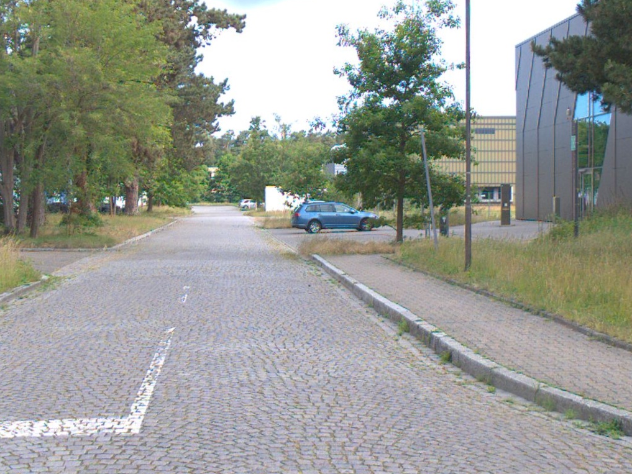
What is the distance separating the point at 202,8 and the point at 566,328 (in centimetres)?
3551

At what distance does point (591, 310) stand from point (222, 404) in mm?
5919

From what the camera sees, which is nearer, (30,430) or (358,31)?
(30,430)

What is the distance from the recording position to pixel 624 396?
8161 mm

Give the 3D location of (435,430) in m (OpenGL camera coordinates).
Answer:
(0.84, -1.29, -7.16)

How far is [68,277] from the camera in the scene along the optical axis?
2164cm

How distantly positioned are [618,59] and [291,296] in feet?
25.3

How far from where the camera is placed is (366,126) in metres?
28.2

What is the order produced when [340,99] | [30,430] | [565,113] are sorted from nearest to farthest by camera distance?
[30,430]
[340,99]
[565,113]

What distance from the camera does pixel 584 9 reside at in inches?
862

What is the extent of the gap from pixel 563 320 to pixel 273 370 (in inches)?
170

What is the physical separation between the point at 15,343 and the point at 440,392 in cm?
497

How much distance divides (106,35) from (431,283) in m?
17.1

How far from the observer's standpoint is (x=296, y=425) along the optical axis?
7.16 meters

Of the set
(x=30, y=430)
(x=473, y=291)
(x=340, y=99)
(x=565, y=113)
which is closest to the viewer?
(x=30, y=430)

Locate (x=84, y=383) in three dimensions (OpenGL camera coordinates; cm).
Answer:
(-196, -119, -845)

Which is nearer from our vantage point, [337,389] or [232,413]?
[232,413]

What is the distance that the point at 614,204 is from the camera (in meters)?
37.2

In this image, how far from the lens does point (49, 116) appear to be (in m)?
31.6

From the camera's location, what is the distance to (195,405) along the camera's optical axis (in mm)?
7669

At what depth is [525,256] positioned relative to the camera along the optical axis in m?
17.8

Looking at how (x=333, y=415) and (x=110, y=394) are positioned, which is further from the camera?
(x=110, y=394)

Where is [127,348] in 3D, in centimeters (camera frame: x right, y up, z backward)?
(-198, -111, -1044)
